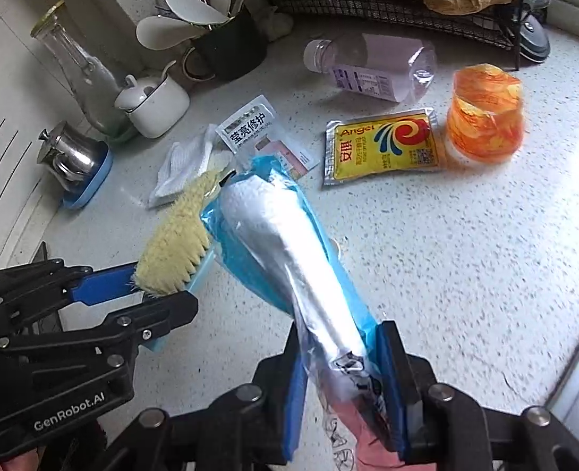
Work out whether point <501, 234> or the spot at <283, 252> is the more distant one.
point <501, 234>
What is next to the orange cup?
A yellow packet with a red and blue design is next to the orange cup.
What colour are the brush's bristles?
Pale yellow
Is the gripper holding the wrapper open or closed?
The gripper is closed on the wrapper.
